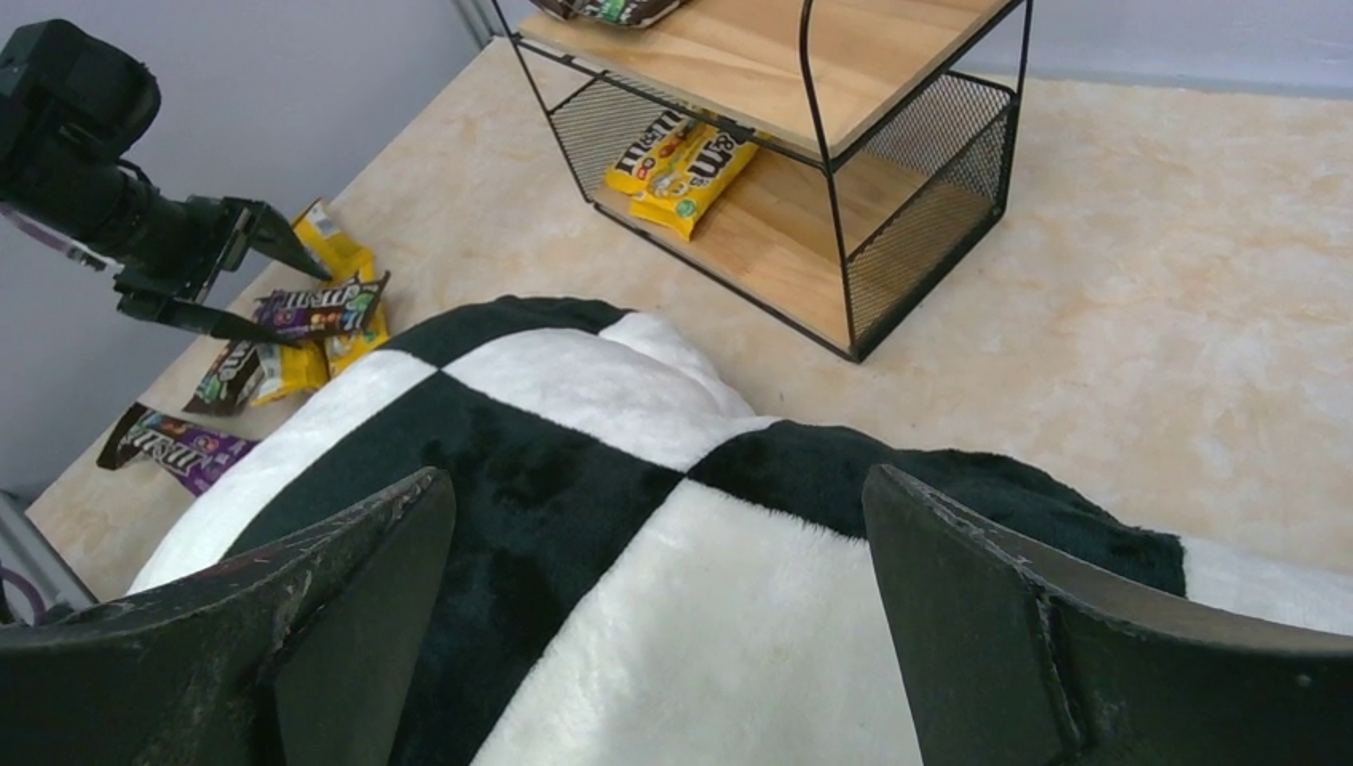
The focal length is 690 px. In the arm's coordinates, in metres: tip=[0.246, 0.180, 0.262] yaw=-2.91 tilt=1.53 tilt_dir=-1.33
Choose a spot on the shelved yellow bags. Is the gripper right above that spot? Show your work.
Shelved yellow bags: pixel (686, 160)
Where the gripper would land: (727, 597)
Error right in the image ≈ -0.039 m
Error up in the image ≈ 0.404 m
Image right, in the arm's axes = (cos(yaw), sin(yaw)) = (cos(-2.91), sin(-2.91)) = (-0.973, -0.230)
Image up, in the arm's axes = (-sin(yaw), cos(yaw)) = (0.230, -0.973)
Move = error right × image right + error up × image up = -0.039 × (-0.973, -0.230) + 0.404 × (0.230, -0.973) = (0.131, -0.384) m
Target = tip + move = (0.246, 0.180) + (0.131, -0.384) = (0.377, -0.204) m
Length of the move = √(0.131² + (-0.384)²) = 0.406 m
Lined up (within 0.02 m)? 0.406 ≥ 0.02, so no
